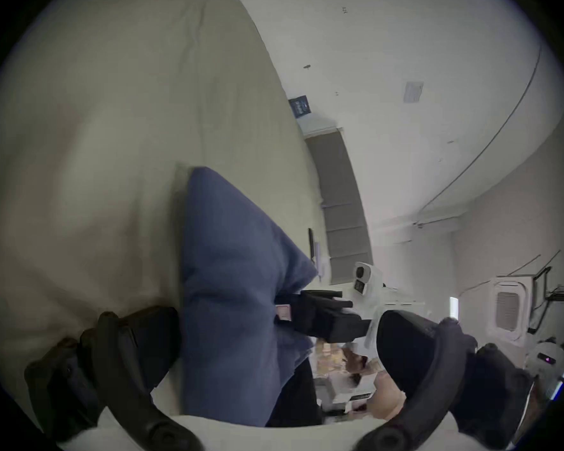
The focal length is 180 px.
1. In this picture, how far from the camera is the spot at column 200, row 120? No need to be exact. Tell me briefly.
Measured from the camera, the spot at column 200, row 120 is 13 cm away.
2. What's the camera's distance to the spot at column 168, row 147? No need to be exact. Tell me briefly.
The spot at column 168, row 147 appears at a camera distance of 10 cm.
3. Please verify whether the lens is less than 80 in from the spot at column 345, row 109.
yes
